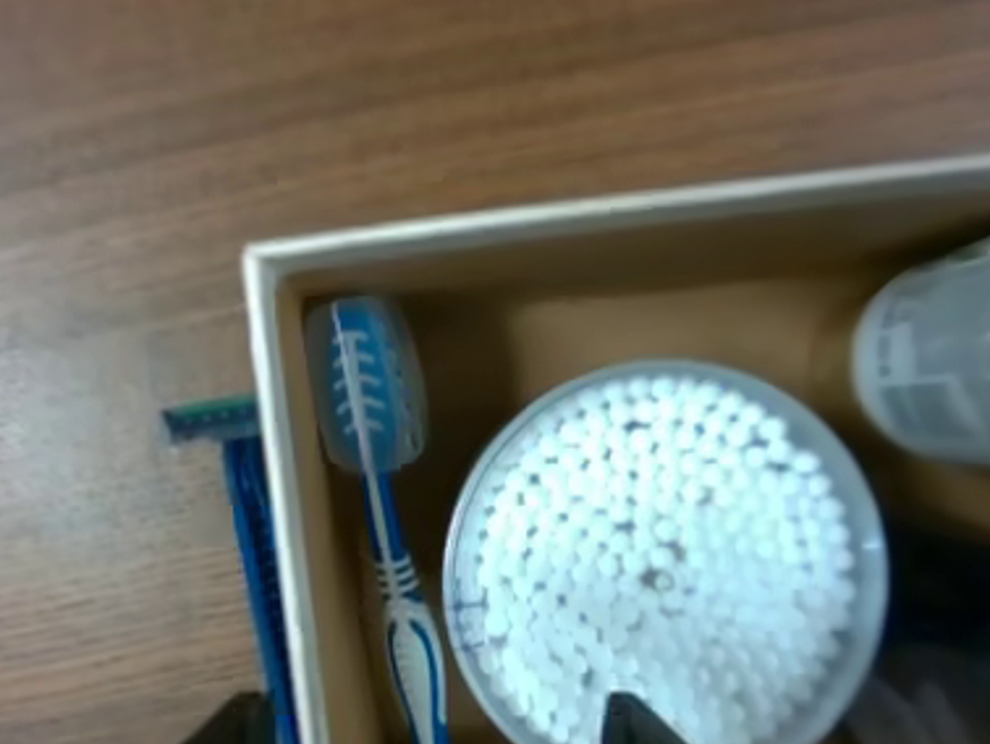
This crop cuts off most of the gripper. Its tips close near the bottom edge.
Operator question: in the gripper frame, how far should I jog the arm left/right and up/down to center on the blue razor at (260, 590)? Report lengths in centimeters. left: 5 cm, down: 7 cm
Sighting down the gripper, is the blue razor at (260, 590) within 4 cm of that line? no
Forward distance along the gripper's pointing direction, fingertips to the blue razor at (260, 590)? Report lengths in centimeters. roughly 12 cm
